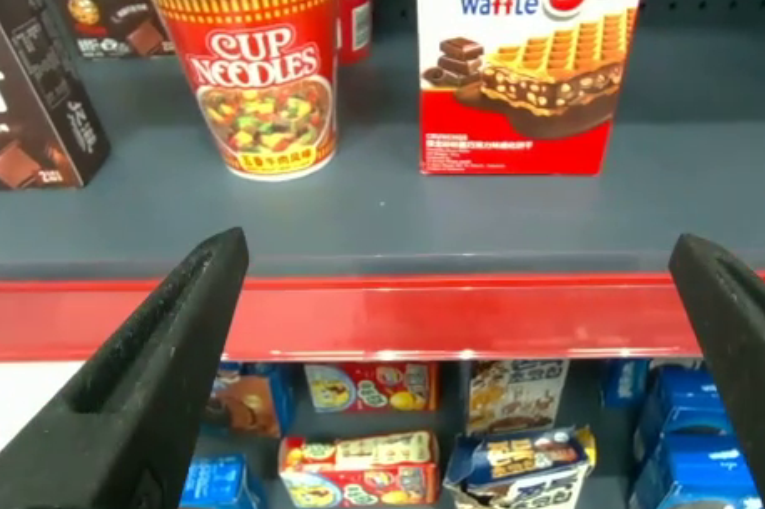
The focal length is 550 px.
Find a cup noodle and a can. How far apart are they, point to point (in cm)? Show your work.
Cup noodle: at (525, 32), depth ≈ 24.1 cm
Can: at (246, 20), depth ≈ 23.1 cm
Offset in the image plane ≈ 12.0 cm
Depth offset = 24.1 − 23.1 = 1.0 cm
Distance = √(offset in the image plane² + depth offset²) = √(12.0² + 1.0²) = 12.0 cm
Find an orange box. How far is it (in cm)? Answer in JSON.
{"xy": [369, 471], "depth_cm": 51.9}
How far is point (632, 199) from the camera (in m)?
0.27
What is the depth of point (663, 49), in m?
0.40
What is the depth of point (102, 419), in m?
0.07
